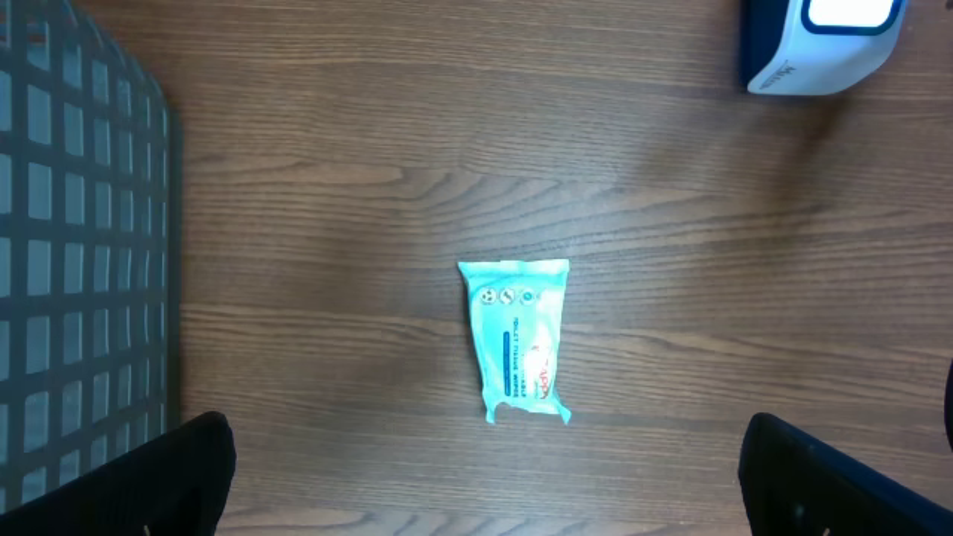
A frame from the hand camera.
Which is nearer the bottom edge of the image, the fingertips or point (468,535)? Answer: Point (468,535).
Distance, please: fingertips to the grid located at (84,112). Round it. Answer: 0.29 m.
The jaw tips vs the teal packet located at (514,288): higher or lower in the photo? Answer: Lower.
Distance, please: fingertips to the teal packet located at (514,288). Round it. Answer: 0.28 m.
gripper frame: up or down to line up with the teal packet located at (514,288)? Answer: Down.
